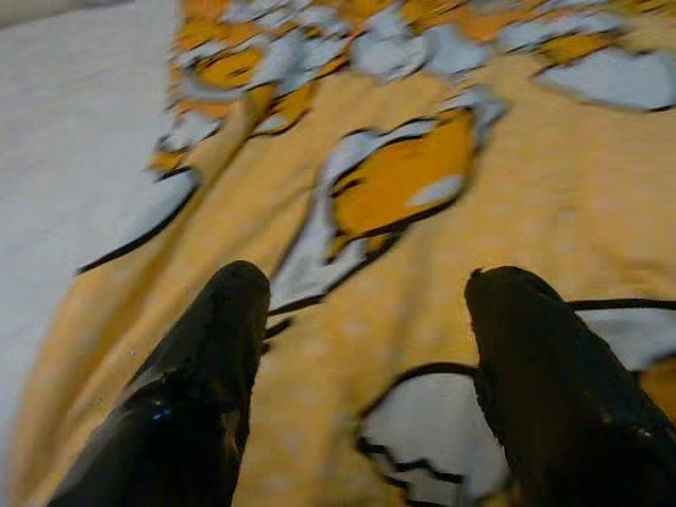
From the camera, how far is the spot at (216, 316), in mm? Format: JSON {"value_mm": 75}
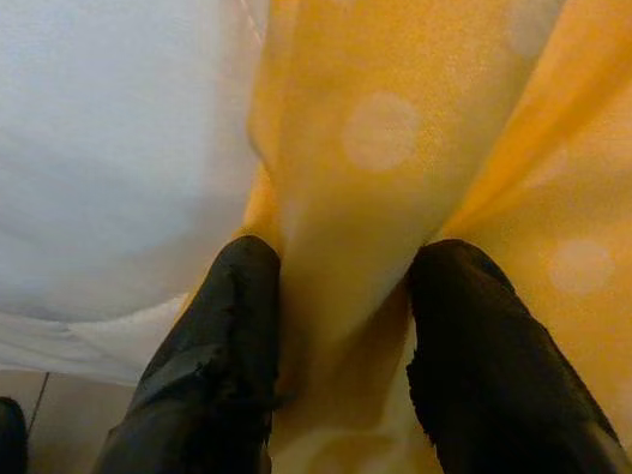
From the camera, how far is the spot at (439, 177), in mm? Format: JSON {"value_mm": 71}
